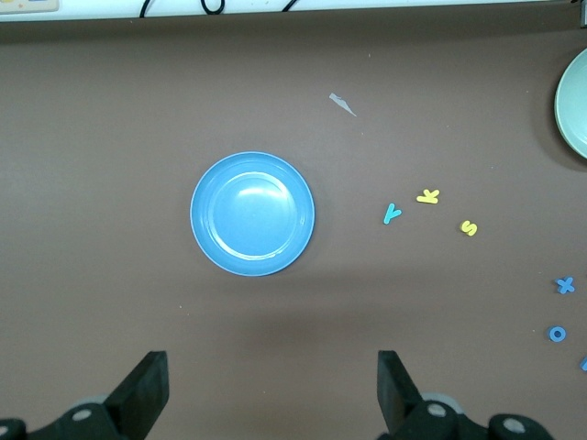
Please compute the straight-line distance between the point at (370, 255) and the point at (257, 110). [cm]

30.1

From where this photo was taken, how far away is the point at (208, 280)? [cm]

59.6

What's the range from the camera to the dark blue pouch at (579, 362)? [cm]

no dark blue pouch visible

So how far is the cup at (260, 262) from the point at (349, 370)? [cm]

no cup in this image

